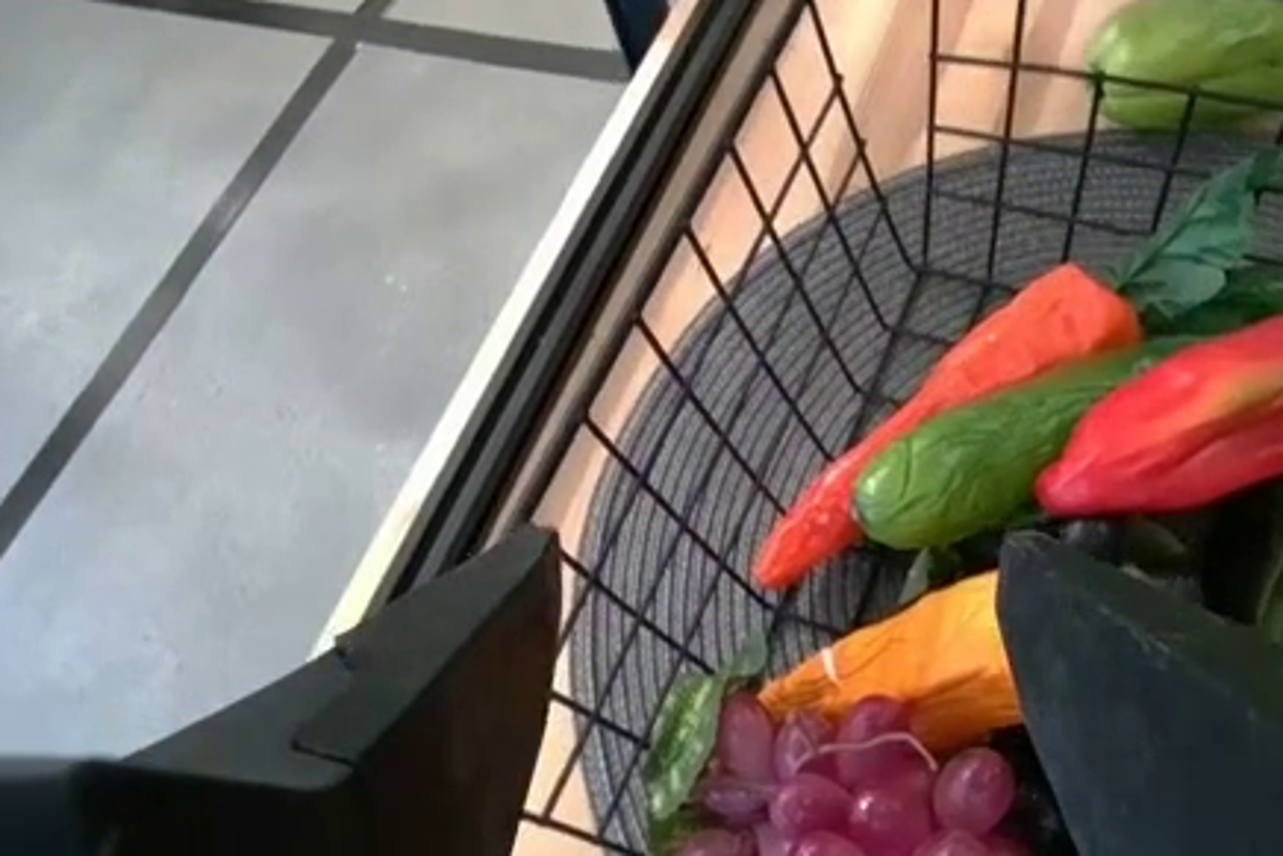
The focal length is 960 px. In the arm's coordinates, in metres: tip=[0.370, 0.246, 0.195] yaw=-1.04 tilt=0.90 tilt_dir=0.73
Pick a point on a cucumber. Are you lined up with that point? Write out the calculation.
Cucumber: pixel (946, 486)
Where the gripper would land if it went straight down: (896, 778)
Error right in the image ≈ 0.020 m
Error up in the image ≈ 0.073 m
Image right, in the arm's axes = (cos(yaw), sin(yaw)) = (cos(-1.04), sin(-1.04)) = (0.506, -0.862)
Image up, in the arm's axes = (-sin(yaw), cos(yaw)) = (0.862, 0.506)
Move = error right × image right + error up × image up = 0.020 × (0.506, -0.862) + 0.073 × (0.862, 0.506) = (0.073, 0.020) m
New position = tip + move = (0.370, 0.246) + (0.073, 0.020) = (0.443, 0.266) m
Distance to move = √(0.073² + 0.020²) = 0.076 m
Lined up (within 0.02 m)? 0.076 ≥ 0.02, so no
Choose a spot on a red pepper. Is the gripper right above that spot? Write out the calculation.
Red pepper: pixel (1272, 401)
Where the gripper would land if it went straight down: (896, 778)
Error right in the image ≈ 0.104 m
Error up in the image ≈ 0.087 m
Image right, in the arm's axes = (cos(yaw), sin(yaw)) = (cos(-1.04), sin(-1.04)) = (0.506, -0.862)
Image up, in the arm's axes = (-sin(yaw), cos(yaw)) = (0.862, 0.506)
Move = error right × image right + error up × image up = 0.104 × (0.506, -0.862) + 0.087 × (0.862, 0.506) = (0.128, -0.046) m
New position = tip + move = (0.370, 0.246) + (0.128, -0.046) = (0.498, 0.200) m
Distance to move = √(0.128² + (-0.046)²) = 0.136 m
Lined up (within 0.02 m)? 0.136 ≥ 0.02, so no
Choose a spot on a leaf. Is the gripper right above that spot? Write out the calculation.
Leaf: pixel (1172, 280)
Where the gripper would land if it went straight down: (896, 778)
Error right in the image ≈ 0.098 m
Error up in the image ≈ 0.147 m
Image right, in the arm's axes = (cos(yaw), sin(yaw)) = (cos(-1.04), sin(-1.04)) = (0.506, -0.862)
Image up, in the arm's axes = (-sin(yaw), cos(yaw)) = (0.862, 0.506)
Move = error right × image right + error up × image up = 0.098 × (0.506, -0.862) + 0.147 × (0.862, 0.506) = (0.176, -0.010) m
New position = tip + move = (0.370, 0.246) + (0.176, -0.010) = (0.546, 0.236) m
Distance to move = √(0.176² + (-0.010)²) = 0.176 m
Lined up (within 0.02 m)? 0.176 ≥ 0.02, so no
